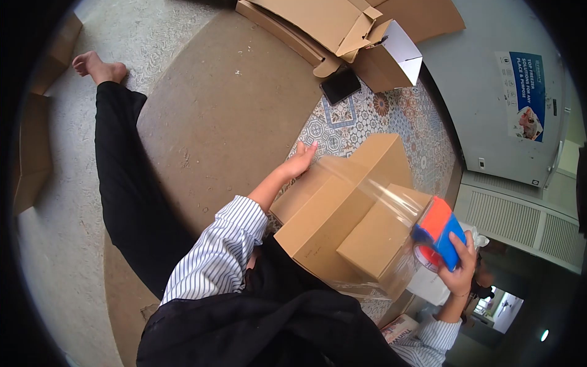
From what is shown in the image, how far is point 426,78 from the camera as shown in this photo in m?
0.69

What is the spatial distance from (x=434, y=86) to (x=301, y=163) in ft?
2.99

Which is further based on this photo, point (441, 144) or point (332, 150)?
point (441, 144)

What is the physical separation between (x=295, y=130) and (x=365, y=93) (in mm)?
320

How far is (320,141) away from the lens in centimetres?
55.1

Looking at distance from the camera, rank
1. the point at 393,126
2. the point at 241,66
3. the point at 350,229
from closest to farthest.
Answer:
the point at 350,229 < the point at 241,66 < the point at 393,126

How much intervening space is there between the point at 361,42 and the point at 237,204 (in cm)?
51.7

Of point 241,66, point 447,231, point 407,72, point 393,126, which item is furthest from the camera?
point 393,126

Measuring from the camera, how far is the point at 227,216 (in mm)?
320

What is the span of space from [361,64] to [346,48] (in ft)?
0.39

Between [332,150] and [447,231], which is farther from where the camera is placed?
[332,150]

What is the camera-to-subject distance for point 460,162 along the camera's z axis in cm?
115.4

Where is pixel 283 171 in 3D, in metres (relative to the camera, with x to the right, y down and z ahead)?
(-0.020, -0.025, 0.400)

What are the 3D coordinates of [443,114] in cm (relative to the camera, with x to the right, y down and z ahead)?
(91.2, -44.3, 84.1)

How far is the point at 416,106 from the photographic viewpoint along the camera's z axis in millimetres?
747

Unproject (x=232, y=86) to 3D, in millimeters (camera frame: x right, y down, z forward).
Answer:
(-157, -244, 416)

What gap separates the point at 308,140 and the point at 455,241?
446 mm

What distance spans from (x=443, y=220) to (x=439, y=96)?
96.1cm

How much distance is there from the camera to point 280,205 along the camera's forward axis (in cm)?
47.9

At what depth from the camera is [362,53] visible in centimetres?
45.4

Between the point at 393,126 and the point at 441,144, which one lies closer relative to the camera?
the point at 393,126

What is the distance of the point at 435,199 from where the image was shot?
218mm

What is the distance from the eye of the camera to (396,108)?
2.232ft
